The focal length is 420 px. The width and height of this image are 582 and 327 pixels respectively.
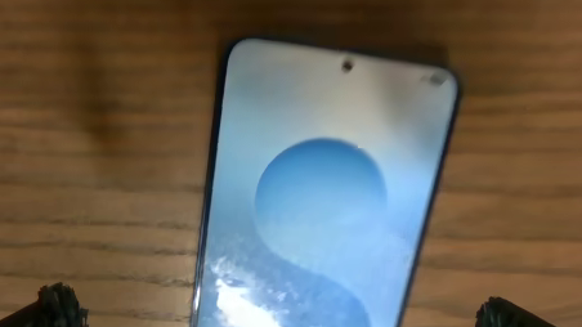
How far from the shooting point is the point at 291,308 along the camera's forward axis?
15.1cm

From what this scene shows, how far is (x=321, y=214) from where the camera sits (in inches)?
5.63

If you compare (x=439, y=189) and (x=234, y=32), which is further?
(x=439, y=189)

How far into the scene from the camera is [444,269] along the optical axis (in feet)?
0.516

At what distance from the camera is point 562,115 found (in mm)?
147

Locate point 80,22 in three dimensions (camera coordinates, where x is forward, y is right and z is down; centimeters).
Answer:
(12.2, -6.2, -4.2)

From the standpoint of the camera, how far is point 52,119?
12.8cm

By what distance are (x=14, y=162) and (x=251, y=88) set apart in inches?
3.11

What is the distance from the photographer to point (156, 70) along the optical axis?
0.419ft

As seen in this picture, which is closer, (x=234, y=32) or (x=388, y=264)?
(x=234, y=32)

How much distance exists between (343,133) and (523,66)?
6.4 cm

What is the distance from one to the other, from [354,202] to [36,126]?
10.5cm

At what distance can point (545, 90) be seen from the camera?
0.473ft

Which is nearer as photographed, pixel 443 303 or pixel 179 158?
pixel 179 158

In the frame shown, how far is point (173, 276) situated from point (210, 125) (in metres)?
0.055

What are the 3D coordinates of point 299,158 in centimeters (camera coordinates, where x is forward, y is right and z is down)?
(13.8, 0.3, -0.1)

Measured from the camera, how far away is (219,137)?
0.133 meters

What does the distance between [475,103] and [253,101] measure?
0.245ft

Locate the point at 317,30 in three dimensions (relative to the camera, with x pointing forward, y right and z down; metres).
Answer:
(0.131, 0.008, -0.041)

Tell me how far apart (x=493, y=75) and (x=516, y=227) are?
57 millimetres

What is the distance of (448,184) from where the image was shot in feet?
0.488
